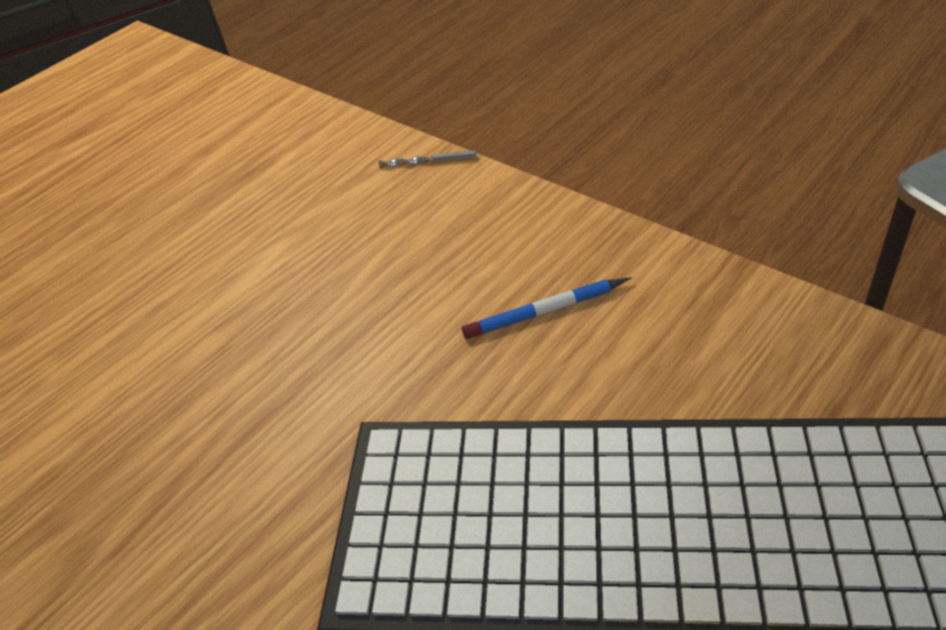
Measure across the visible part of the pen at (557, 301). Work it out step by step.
Physical size: about 12.2 cm
Edges: (462, 333), (631, 277)
Size in pixels = sqrt((631 - 462)^2 + (333 - 277)^2) = 178 px
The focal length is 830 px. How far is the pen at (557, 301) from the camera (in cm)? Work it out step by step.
Depth = focal length * physical size / size in pixels = 830 * 12.2 / 178 = 56.9 cm
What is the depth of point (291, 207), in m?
0.681
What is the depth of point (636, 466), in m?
0.453
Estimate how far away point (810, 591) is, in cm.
39.4
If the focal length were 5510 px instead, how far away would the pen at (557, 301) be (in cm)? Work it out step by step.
Depth = focal length * physical size / size in pixels = 5510 * 12.2 / 178 = 377.7 cm
